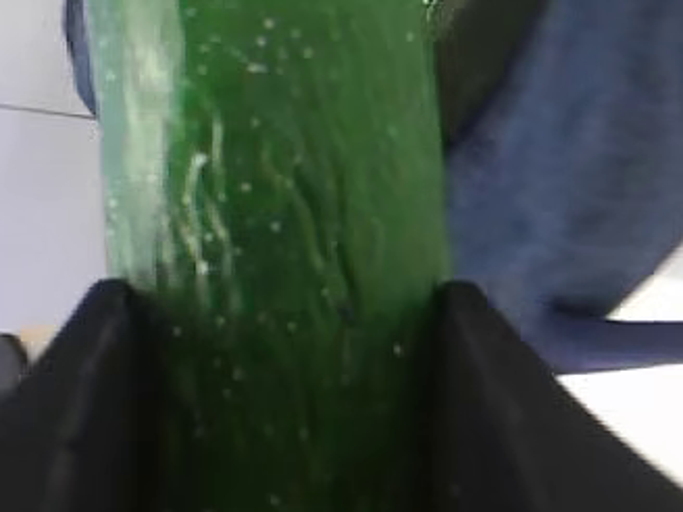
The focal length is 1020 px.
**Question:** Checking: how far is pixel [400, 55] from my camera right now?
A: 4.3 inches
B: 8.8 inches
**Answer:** A

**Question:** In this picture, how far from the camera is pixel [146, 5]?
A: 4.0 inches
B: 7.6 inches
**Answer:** A

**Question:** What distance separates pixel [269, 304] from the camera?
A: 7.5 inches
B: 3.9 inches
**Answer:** B

